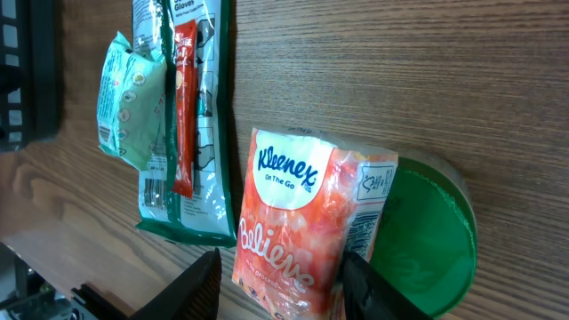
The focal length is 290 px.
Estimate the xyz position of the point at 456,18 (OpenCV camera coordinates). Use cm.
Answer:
(9.9, -8.0, 16.2)

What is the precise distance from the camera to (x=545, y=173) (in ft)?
0.488

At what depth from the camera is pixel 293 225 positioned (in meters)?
0.097

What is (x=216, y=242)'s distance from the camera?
263 millimetres

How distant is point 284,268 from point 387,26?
161mm

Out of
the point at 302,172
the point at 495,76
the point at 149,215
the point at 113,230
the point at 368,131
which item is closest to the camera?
the point at 302,172

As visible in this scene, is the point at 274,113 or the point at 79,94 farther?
the point at 79,94

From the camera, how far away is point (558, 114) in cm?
14.4

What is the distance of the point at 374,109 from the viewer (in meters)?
0.190

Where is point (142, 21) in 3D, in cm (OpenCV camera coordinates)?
(-13.9, -13.8, 28.6)

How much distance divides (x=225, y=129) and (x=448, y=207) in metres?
0.189

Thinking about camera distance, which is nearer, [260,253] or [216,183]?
[260,253]

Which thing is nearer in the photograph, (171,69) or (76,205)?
(171,69)

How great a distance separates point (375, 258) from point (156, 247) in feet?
0.964

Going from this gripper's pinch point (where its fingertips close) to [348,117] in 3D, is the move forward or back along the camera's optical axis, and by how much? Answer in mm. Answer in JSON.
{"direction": "forward", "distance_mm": 106}

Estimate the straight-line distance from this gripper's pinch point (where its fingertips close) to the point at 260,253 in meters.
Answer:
0.012

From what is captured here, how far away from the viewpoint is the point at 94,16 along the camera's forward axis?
1.167 ft

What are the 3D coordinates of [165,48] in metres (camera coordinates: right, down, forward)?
(-0.111, -0.106, 0.274)

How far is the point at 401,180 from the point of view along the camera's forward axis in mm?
109

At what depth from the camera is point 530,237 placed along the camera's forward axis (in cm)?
15.5

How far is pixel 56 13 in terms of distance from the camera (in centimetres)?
40.4

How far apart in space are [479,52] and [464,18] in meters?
0.021

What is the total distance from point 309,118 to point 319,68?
0.036 meters

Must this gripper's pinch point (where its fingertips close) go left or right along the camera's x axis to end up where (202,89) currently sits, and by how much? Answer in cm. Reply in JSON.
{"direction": "left", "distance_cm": 6.8}

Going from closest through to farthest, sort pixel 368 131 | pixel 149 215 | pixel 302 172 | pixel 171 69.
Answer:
pixel 302 172, pixel 368 131, pixel 171 69, pixel 149 215

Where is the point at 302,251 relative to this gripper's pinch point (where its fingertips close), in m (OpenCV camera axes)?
(0.007, -0.005, 0.000)

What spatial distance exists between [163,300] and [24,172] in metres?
0.656
